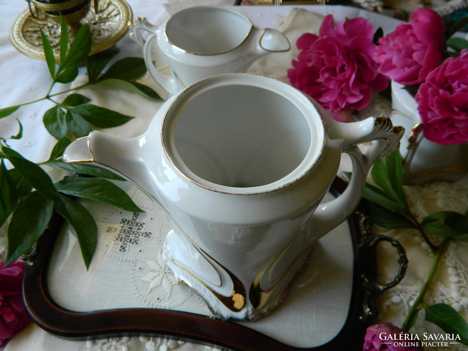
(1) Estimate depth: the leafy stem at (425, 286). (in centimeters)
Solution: 45.7 centimeters
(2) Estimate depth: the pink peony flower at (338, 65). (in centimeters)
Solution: 53.0 centimeters
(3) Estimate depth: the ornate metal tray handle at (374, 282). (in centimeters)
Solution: 44.6 centimeters
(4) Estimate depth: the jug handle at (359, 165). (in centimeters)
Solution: 38.6 centimeters
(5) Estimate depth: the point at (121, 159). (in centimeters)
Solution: 35.7 centimeters
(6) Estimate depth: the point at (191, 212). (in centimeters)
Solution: 33.6 centimeters
